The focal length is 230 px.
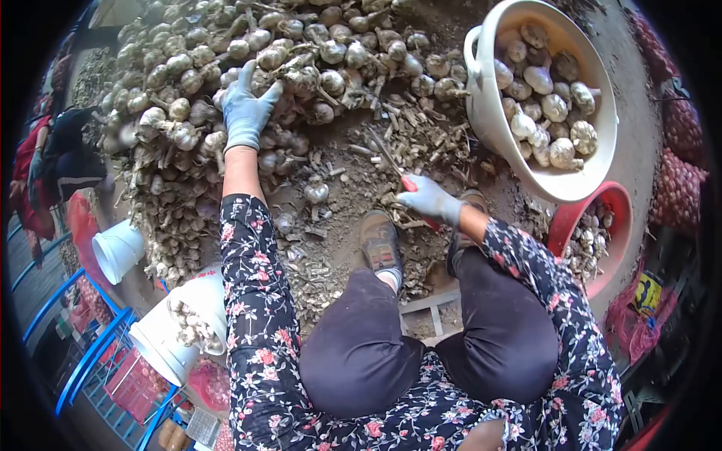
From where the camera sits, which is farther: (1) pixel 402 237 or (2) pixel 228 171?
(1) pixel 402 237

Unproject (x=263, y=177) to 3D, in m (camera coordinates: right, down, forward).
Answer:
(-0.229, -0.131, 0.495)

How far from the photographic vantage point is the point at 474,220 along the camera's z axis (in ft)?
1.084

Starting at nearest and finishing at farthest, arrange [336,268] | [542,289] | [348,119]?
[542,289]
[348,119]
[336,268]

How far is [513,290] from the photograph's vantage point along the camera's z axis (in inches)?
9.84

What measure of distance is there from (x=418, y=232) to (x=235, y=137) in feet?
1.502

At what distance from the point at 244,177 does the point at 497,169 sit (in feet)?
1.746

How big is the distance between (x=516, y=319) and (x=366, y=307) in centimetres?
18.9

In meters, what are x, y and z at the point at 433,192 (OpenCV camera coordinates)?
(0.123, -0.070, 0.379)

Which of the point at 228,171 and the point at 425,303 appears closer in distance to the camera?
the point at 228,171

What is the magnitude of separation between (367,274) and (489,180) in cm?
36.7

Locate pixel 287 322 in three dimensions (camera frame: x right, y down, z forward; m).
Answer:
(-0.089, 0.106, 0.252)

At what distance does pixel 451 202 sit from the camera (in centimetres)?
35.3

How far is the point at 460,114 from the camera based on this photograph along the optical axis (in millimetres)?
431

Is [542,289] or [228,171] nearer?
[542,289]

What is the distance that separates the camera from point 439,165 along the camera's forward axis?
0.495 metres

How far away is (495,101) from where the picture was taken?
8.31 inches

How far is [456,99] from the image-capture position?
0.411m

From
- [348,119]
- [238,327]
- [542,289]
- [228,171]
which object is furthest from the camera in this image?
[348,119]

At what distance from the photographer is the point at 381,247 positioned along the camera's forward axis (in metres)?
0.555

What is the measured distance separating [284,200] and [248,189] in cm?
28.9

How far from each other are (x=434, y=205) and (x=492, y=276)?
147 mm

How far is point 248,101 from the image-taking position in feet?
0.918
